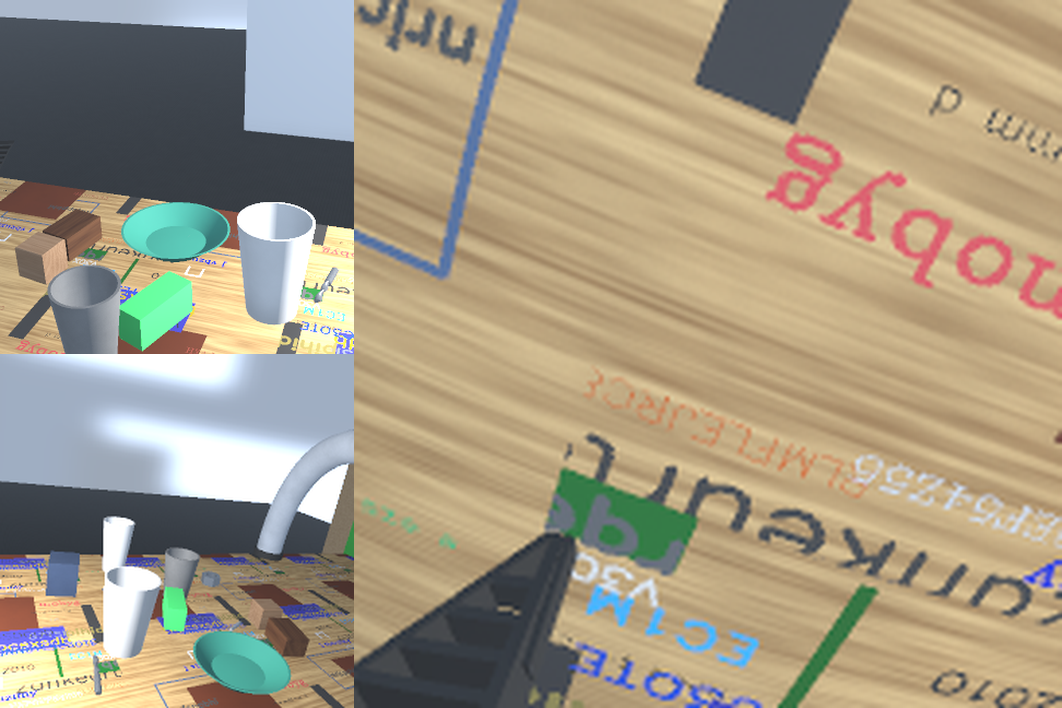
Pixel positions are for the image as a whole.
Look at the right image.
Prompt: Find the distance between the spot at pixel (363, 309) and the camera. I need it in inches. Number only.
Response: 7.9

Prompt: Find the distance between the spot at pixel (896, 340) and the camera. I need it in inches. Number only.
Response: 7.1

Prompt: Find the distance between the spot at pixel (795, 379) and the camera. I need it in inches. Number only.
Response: 7.4

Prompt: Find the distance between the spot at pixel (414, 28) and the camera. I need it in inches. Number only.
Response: 6.4

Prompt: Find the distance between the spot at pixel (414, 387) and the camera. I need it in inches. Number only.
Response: 8.3

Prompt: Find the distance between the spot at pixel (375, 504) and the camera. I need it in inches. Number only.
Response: 9.3

